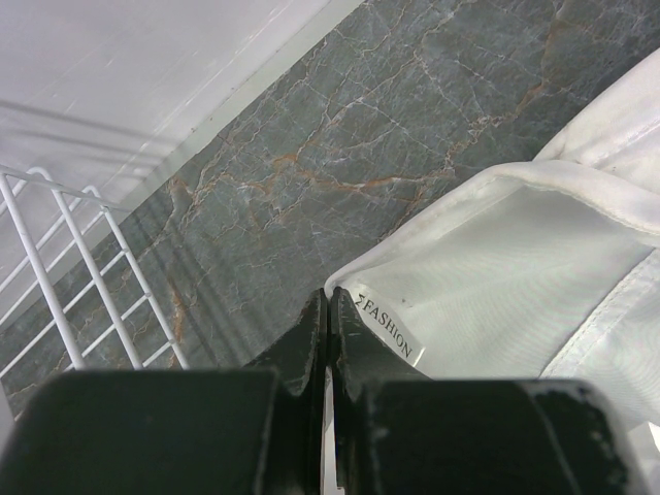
Operator: Measure how far the surface at <645, 175> and the surface at <171, 198> are from each other. (in m) Roughly is fine. Answer in JSON.
Robot: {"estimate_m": 0.22}
Operator: How far away does the surface at <125, 57> sit from the point where this was shot? (in m) Roughly is fine. Answer in JSON.
Robot: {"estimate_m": 0.19}
Operator: The surface at <125, 57> to the surface at <565, 81>, how far? (in m) Roughly is fine. Answer in JSON.
Robot: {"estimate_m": 0.20}
Operator: Judge whether the surface at <192, 428> lies more than 0.06 meters away from the camera. Answer in JSON.
Robot: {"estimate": false}
Operator: What distance separates the surface at <358, 146> from the camera? (in m) Roughly is fine. Answer in JSON.
Robot: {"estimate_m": 0.20}
Operator: Tell me the distance from the viewpoint to the surface at <171, 198>. (in m) Roughly is fine. Answer in JSON.
Robot: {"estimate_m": 0.24}
